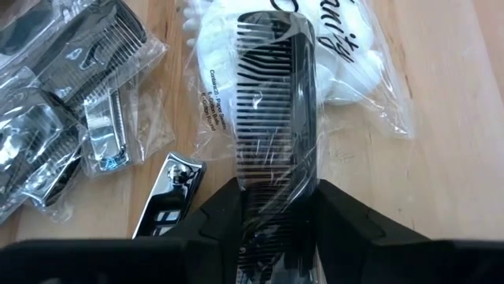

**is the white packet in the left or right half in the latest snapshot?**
Right.

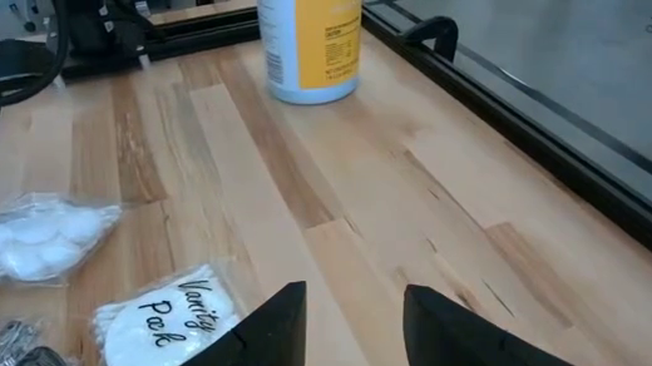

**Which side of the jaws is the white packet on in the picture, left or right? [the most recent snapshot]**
Left.

